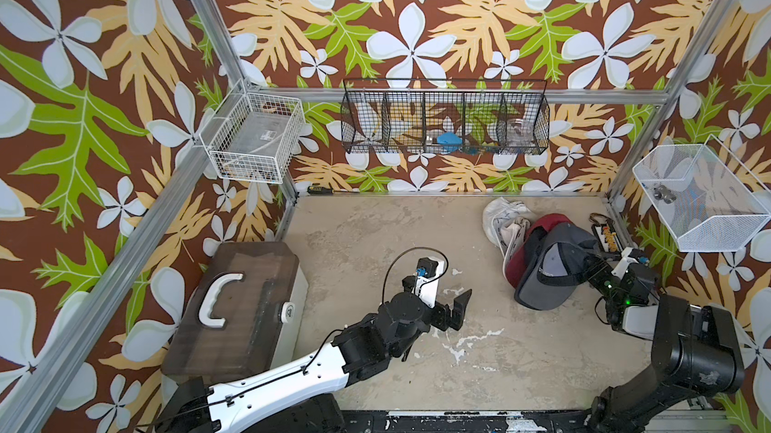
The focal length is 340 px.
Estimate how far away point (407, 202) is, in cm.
121.2
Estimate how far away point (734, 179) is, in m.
0.743
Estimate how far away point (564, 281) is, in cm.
95.4
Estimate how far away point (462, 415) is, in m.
0.788
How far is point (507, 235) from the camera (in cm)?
101.0
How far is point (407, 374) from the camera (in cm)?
84.2
